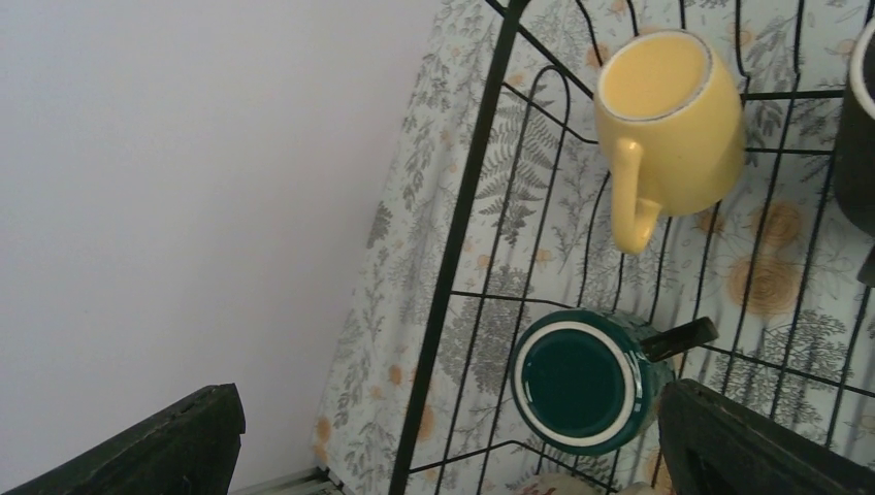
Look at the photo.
Q: After applying np.flipud to the image, which would appear higher, the yellow cup near <670, 124> or the handle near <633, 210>?
A: The handle
Q: Suppose the dark teal cup near <593, 371> stays put and the gripper edges left from the camera's view. Does the gap between them shrink?
A: No
Q: To push the yellow cup near <670, 124> off the farther of the photo's left and right edges, which side of it do I poke, left or right?
A: Right
Q: On which side should I place a label so it stays clear of the handle, left or right?
A: Left
Q: If someone crossed the handle over to the gripper's opposite side, would it move right or left as seen by the camera?
A: Left
